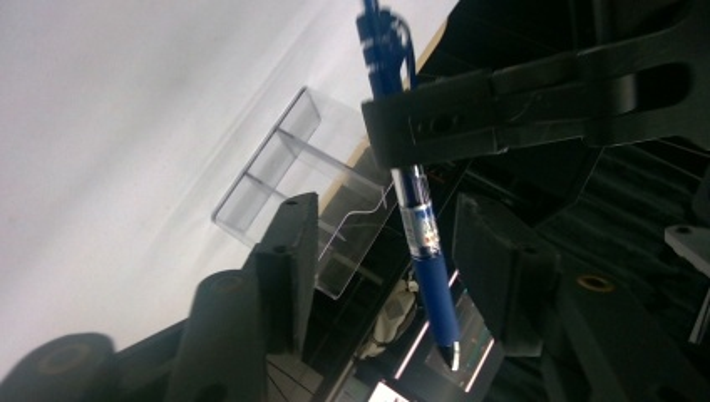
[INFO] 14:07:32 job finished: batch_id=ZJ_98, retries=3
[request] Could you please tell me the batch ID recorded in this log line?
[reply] The batch ID is ZJ_98.
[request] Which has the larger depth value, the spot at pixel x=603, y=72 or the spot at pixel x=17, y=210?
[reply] The spot at pixel x=17, y=210.
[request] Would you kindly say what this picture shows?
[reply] The picture shows a black gripper with a blue pen, in front of a clear divided tray on a white surface.
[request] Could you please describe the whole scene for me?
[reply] A blue pen with a clear section in its barrel is held by a dark gripper, with its tip pointing toward the bottom of the view. Behind it, a clear plastic tray with divided compartments sits at the edge of a white surface. The area to the right is dark and cluttered, with some bright strips and a few indistinct objects.
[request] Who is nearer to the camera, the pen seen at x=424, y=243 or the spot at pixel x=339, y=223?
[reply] The pen seen at x=424, y=243.
